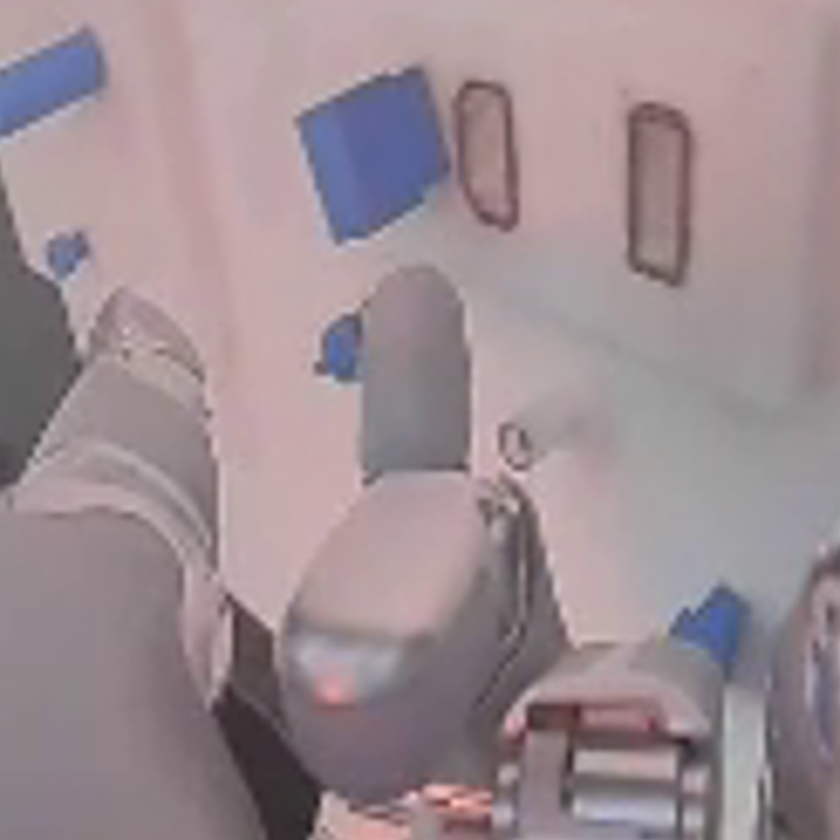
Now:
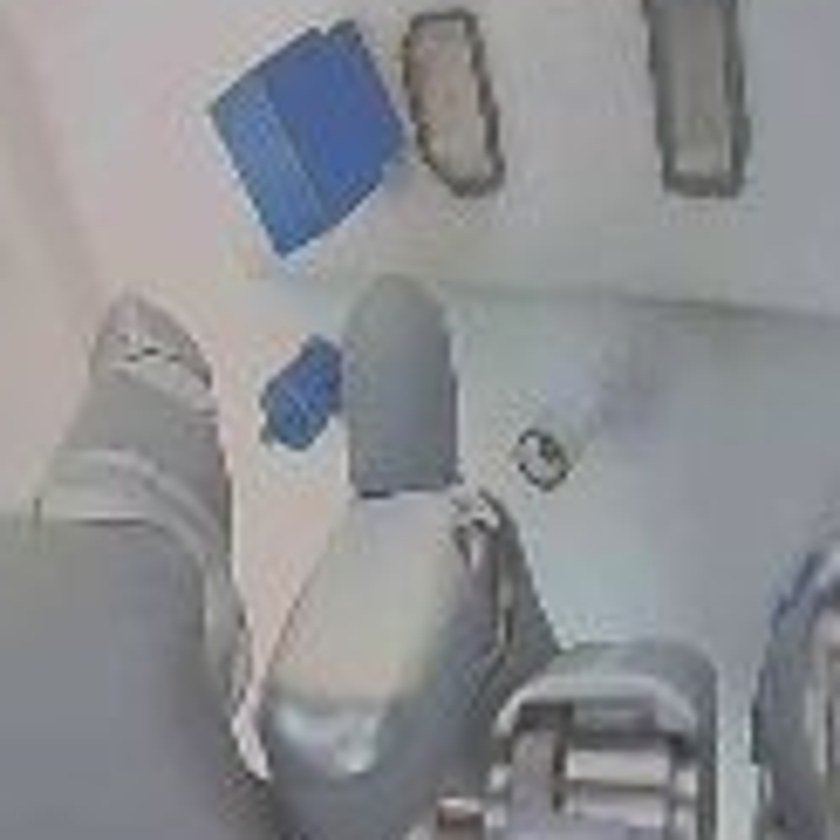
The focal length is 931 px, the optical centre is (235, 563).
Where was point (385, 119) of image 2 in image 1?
[436, 150]
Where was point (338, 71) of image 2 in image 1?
[401, 109]
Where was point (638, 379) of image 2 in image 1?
[602, 404]
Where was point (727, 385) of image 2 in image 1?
[670, 430]
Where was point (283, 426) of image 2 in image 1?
[335, 363]
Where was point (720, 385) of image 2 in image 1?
[665, 429]
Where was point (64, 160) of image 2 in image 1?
[197, 95]
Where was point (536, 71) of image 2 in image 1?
[547, 151]
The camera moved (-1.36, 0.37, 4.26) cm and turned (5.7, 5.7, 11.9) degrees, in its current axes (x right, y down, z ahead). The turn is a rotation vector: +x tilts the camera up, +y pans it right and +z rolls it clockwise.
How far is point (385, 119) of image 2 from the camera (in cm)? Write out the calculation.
Same point in image 1: (436, 150)
Lens distortion: too large to triangulate
Depth by eye ≈ 13.3 cm
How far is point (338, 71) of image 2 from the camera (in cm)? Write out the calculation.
Same point in image 1: (401, 109)
Lens distortion: too large to triangulate
Depth by eye ≈ 12.8 cm
